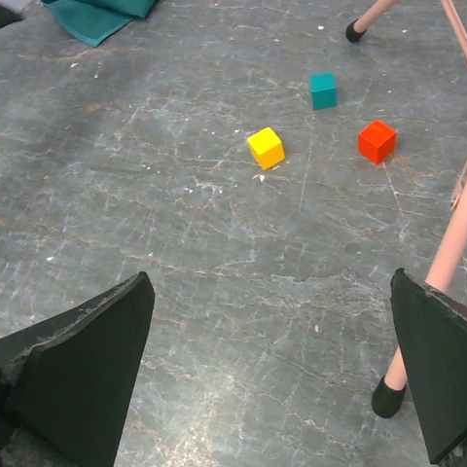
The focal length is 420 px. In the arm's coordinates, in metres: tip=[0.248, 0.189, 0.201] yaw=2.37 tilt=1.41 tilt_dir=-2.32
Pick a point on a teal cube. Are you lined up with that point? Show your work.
Teal cube: pixel (321, 82)
Where the gripper would land if lowered straight down: (314, 384)
Offset right in the picture ~ 0.023 m
Offset up in the picture ~ 0.286 m
Picture right, in the arm's axes = (cos(yaw), sin(yaw)) = (cos(2.37), sin(2.37)) = (-0.717, 0.697)
Picture up, in the arm's axes = (-sin(yaw), cos(yaw)) = (-0.697, -0.717)
Move = offset right * picture right + offset up * picture up = 0.023 * (-0.717, 0.697) + 0.286 * (-0.697, -0.717) = (-0.216, -0.189) m
Goal = tip + move = (0.248, 0.189) + (-0.216, -0.189) = (0.032, 0.000) m
Length of the move = sqrt((-0.216)**2 + (-0.189)**2) = 0.287 m
Lined up (within 0.02 m)? 0.287 >= 0.02, so no
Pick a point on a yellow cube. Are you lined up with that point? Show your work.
Yellow cube: pixel (264, 141)
Where the gripper would land if lowered straight down: (314, 384)
Offset right in the picture ~ -0.035 m
Offset up in the picture ~ 0.217 m
Picture right, in the arm's axes = (cos(yaw), sin(yaw)) = (cos(2.37), sin(2.37)) = (-0.717, 0.697)
Picture up, in the arm's axes = (-sin(yaw), cos(yaw)) = (-0.697, -0.717)
Move = offset right * picture right + offset up * picture up = -0.035 * (-0.717, 0.697) + 0.217 * (-0.697, -0.717) = (-0.126, -0.180) m
Goal = tip + move = (0.248, 0.189) + (-0.126, -0.180) = (0.122, 0.009) m
Length of the move = sqrt((-0.126)**2 + (-0.180)**2) = 0.220 m
Lined up (within 0.02 m)? 0.220 >= 0.02, so no
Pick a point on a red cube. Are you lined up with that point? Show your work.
Red cube: pixel (376, 138)
Where the gripper would land if lowered straight down: (314, 384)
Offset right in the picture ~ 0.068 m
Offset up in the picture ~ 0.206 m
Picture right, in the arm's axes = (cos(yaw), sin(yaw)) = (cos(2.37), sin(2.37)) = (-0.717, 0.697)
Picture up, in the arm's axes = (-sin(yaw), cos(yaw)) = (-0.697, -0.717)
Move = offset right * picture right + offset up * picture up = 0.068 * (-0.717, 0.697) + 0.206 * (-0.697, -0.717) = (-0.192, -0.100) m
Goal = tip + move = (0.248, 0.189) + (-0.192, -0.100) = (0.056, 0.089) m
Length of the move = sqrt((-0.192)**2 + (-0.100)**2) = 0.216 m
Lined up (within 0.02 m)? 0.216 >= 0.02, so no
